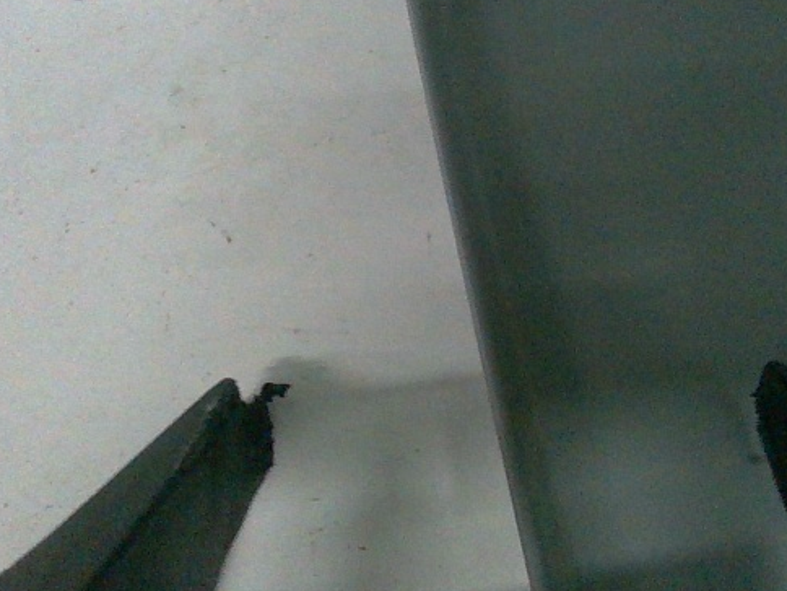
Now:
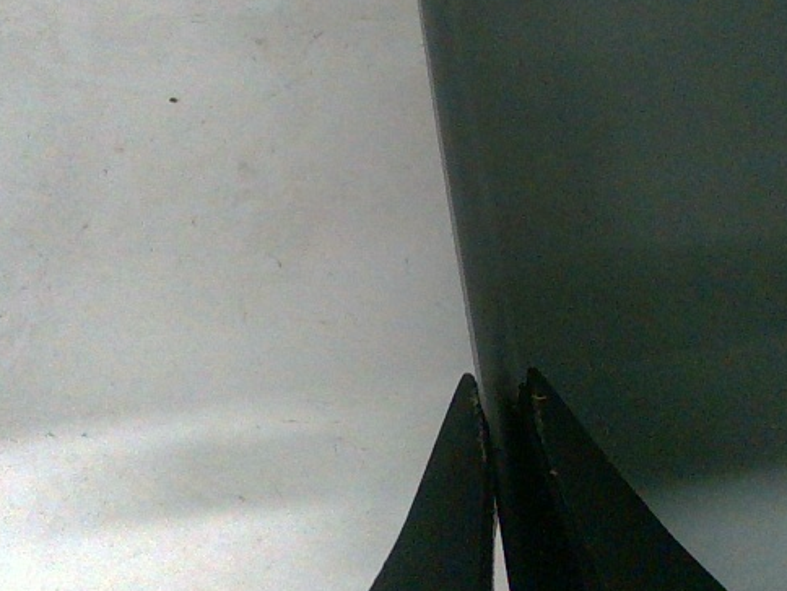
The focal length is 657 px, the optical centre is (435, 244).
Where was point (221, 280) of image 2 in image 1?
[134, 262]
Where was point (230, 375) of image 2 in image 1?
[138, 417]
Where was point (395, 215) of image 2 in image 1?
[410, 168]
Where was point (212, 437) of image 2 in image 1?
hidden
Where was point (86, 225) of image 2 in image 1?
out of view
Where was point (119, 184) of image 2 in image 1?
out of view
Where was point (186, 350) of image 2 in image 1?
[66, 375]
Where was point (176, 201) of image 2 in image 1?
[69, 138]
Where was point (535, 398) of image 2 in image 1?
on the gripper
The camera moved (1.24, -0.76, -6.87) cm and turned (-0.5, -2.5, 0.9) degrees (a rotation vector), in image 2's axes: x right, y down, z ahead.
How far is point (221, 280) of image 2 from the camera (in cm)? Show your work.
Same point in image 1: (134, 262)
Lens distortion: small
With the camera's turn undone = (134, 262) rotated by (0.5, 2.5, -0.9) degrees = (168, 260)
Shift in x = 168 - 221 = -53 px
Pixels from centre = 168 - 435 = -267 px
Depth = (focal length * move right - pixels from centre * move ahead) / shift = (657 * 1.24 - (-267) * (-6.87)) / (-53) = (814.68 - 1834.29) / (-53) = -1019.61 / (-53) = 19.2 cm
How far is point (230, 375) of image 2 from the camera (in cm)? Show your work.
Same point in image 1: (138, 417)
Lens distortion: small
With the camera's turn undone = (138, 417) rotated by (0.5, 2.5, -0.9) degrees = (175, 412)
Shift in x = 175 - 230 = -55 px
Pixels from centre = 175 - 435 = -260 px
Depth = (focal length * move right - pixels from centre * move ahead) / shift = (657 * 1.24 - (-260) * (-6.87)) / (-55) = (814.68 - 1786.2) / (-55) = -971.52 / (-55) = 17.7 cm
